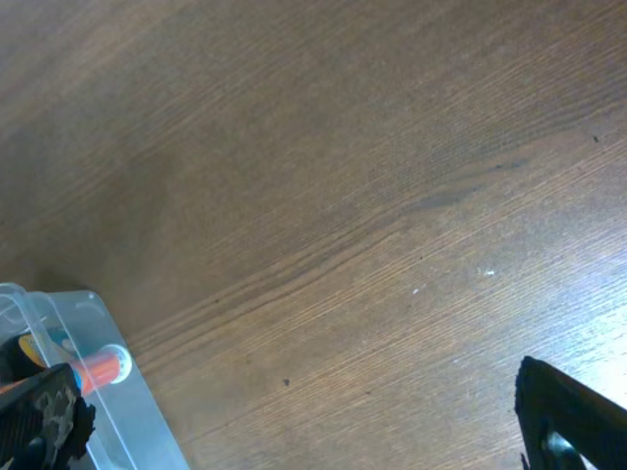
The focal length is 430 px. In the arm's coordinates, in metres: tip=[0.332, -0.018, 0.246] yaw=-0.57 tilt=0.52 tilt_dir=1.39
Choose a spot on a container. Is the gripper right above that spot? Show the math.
Container: pixel (132, 443)
Spot straight below the gripper: (348, 291)
Error right in the picture ≈ -0.162 m
Error up in the picture ≈ -0.117 m
Picture right, in the arm's axes = (cos(yaw), sin(yaw)) = (cos(-0.57), sin(-0.57)) = (0.842, -0.540)
Picture up, in the arm's axes = (-sin(yaw), cos(yaw)) = (0.540, 0.842)
Move = error right · picture right + error up · picture up = -0.162 · (0.842, -0.540) + (-0.117) · (0.540, 0.842) = (-0.200, -0.011) m
Target = tip + move = (0.332, -0.018) + (-0.200, -0.011) = (0.132, -0.029) m
Distance to move = √((-0.200)² + (-0.011)²) = 0.200 m
Lined up (within 0.02 m)? 0.200 ≥ 0.02, so no
